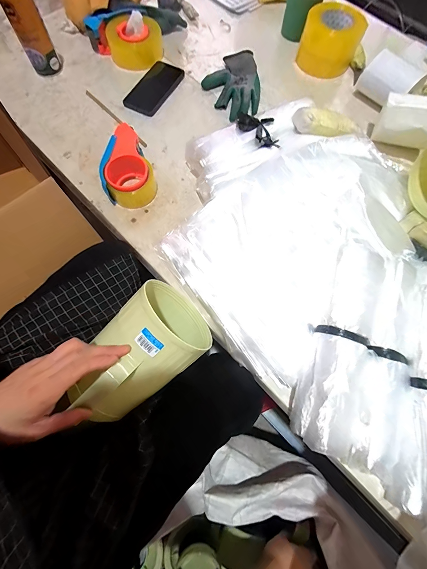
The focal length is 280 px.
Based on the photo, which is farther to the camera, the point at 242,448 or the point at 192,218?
the point at 242,448

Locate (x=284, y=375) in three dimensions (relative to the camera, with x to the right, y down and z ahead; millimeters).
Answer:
(108, 138, 418)

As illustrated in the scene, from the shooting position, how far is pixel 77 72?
684mm

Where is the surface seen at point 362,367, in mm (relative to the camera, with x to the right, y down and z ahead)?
(216, 120, 399)

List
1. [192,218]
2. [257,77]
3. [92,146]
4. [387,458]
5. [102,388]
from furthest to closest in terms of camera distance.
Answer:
[257,77], [92,146], [192,218], [387,458], [102,388]

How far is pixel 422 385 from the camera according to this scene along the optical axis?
407mm

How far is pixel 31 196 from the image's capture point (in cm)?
49.6

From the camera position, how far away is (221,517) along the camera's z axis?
0.586 metres

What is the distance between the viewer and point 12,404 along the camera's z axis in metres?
0.303

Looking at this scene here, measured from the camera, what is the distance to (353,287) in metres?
0.431

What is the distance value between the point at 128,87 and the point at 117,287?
20.02 inches

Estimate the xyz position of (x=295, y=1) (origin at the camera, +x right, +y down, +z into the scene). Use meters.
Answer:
(0.208, -0.718, 0.700)

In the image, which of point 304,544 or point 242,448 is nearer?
point 304,544

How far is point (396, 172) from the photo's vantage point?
56.4 centimetres

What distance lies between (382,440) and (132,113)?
788 millimetres

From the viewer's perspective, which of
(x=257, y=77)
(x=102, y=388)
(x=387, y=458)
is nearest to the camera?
(x=102, y=388)

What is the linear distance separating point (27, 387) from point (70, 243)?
0.339m

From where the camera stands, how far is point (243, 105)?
0.642 meters

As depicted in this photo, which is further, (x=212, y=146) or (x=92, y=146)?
(x=92, y=146)

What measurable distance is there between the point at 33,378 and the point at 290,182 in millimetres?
504

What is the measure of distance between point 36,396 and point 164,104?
25.89 inches

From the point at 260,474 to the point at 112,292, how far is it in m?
0.558

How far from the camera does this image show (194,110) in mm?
647
